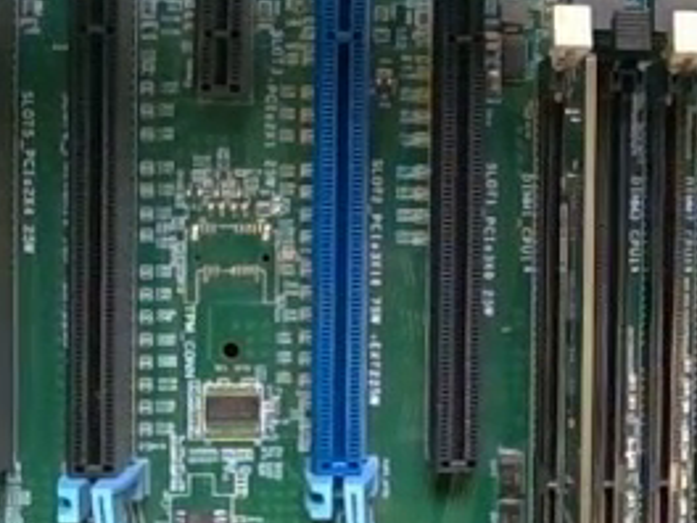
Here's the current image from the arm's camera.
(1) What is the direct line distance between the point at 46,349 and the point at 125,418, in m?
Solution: Around 0.019 m.
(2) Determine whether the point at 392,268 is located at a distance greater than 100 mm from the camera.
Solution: Yes.
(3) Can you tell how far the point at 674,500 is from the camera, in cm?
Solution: Around 19.1 cm.
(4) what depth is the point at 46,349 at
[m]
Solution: Around 0.194 m.
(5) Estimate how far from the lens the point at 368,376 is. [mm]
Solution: Around 193 mm.
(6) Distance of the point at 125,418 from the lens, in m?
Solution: Around 0.192 m.
